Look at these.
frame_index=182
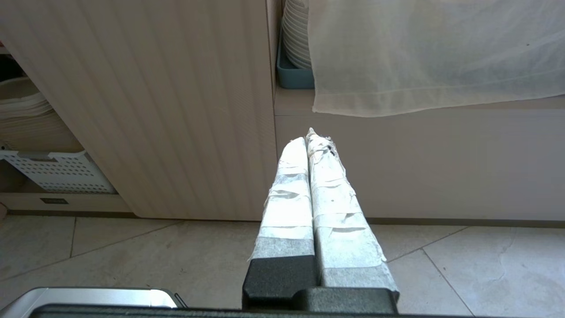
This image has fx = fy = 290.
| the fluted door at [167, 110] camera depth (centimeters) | 49.9 |
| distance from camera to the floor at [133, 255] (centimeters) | 75.4 |
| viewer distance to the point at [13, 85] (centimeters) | 63.1 |
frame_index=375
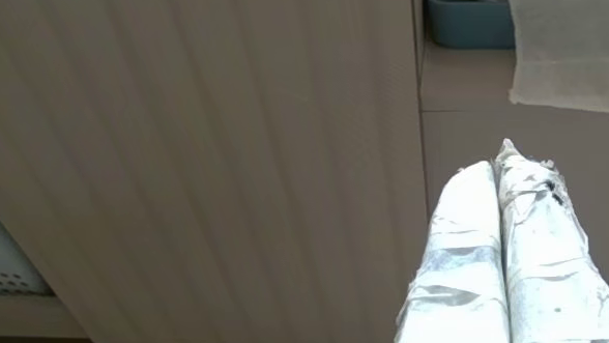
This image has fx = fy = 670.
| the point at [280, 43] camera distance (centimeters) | 47.6 |
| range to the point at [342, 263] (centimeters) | 63.5 |
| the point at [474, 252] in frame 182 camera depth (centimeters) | 71.2 |
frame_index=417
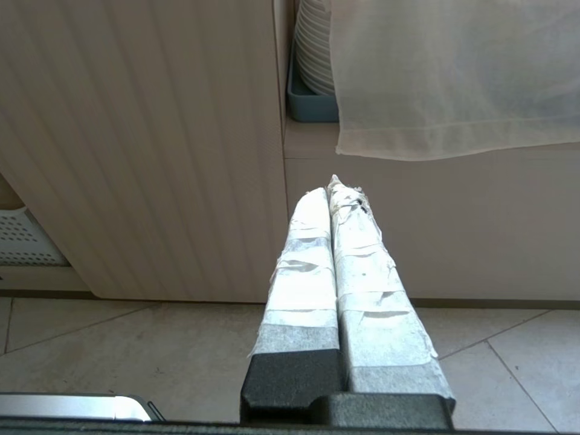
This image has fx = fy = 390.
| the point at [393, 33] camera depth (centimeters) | 43.5 |
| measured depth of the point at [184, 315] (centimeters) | 79.6 |
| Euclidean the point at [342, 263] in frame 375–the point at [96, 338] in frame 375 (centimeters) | 33.7 |
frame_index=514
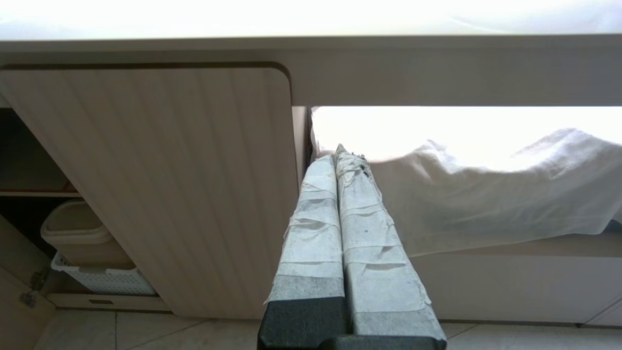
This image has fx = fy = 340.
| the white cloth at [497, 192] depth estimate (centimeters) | 66.9 |
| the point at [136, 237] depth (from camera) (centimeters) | 70.7 |
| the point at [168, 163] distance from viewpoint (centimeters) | 53.5 |
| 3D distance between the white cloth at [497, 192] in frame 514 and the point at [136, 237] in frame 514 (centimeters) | 74.6 |
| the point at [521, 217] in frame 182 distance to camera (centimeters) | 71.6 |
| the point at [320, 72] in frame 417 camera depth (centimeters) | 51.0 |
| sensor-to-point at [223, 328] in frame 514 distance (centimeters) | 102.0 |
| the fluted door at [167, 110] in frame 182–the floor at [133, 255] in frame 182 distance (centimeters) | 46.9 |
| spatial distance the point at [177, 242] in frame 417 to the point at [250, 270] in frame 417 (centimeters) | 13.3 |
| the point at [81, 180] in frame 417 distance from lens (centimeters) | 54.5 |
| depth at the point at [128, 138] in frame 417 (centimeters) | 48.7 |
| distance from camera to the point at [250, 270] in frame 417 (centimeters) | 67.9 |
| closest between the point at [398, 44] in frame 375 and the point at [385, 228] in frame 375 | point at [398, 44] in frame 375 |
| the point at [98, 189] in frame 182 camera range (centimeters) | 76.1 |
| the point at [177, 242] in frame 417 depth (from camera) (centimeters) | 63.5 |
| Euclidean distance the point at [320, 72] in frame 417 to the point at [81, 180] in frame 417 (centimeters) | 36.3 |
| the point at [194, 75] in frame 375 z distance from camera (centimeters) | 51.3 |
